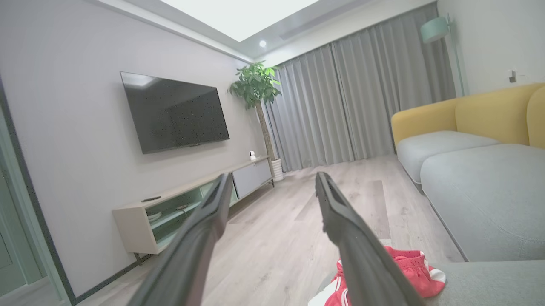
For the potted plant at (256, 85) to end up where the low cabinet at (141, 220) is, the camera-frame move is 0.692 metres left, 1.606 metres down and 1.710 metres back.
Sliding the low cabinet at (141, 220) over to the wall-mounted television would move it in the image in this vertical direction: up.
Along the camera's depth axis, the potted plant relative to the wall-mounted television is farther.
